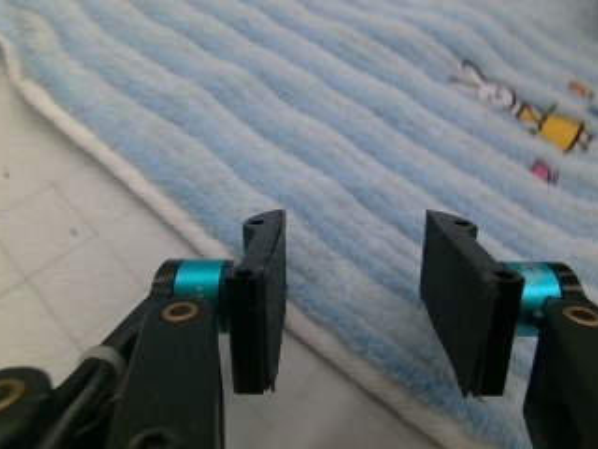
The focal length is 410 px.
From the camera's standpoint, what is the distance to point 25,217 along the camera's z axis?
119 millimetres

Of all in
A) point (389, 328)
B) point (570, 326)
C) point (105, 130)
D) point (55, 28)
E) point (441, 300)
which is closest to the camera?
point (570, 326)

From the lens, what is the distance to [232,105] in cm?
15.1

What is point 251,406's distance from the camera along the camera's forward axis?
0.317ft

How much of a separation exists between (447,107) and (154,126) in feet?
0.365

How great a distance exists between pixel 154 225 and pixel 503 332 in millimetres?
96

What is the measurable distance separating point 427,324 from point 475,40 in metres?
0.145

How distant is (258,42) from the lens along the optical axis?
173mm

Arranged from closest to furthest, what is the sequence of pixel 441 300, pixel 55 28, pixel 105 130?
pixel 441 300, pixel 105 130, pixel 55 28

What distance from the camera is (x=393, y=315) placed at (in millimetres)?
112

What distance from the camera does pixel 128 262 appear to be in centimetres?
11.4

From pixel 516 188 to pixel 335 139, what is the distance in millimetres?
66

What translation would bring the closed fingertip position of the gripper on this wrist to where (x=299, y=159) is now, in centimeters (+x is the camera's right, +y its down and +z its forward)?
(-1.4, -3.0, 2.6)

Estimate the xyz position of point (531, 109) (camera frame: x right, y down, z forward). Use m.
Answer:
(0.097, -0.048, 0.163)

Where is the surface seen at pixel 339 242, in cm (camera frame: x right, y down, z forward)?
(1.2, 0.5, 12.3)

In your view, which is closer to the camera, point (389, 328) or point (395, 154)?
point (389, 328)

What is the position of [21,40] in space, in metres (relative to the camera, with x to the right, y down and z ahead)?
(-0.108, -0.072, 0.162)

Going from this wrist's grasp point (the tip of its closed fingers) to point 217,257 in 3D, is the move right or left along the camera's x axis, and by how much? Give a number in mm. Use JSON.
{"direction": "left", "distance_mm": 38}

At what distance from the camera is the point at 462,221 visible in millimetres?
94

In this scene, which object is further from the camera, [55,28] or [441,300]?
[55,28]

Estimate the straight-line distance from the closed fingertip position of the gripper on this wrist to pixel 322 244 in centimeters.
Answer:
1.2

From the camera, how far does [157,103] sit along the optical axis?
149 mm

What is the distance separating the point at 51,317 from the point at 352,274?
0.261 feet

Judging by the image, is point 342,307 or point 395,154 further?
point 395,154

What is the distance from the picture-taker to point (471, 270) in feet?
0.242

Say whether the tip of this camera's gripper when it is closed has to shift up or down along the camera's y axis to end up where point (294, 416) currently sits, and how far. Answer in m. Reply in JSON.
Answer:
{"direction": "down", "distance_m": 0.038}

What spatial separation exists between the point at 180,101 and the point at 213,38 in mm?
42
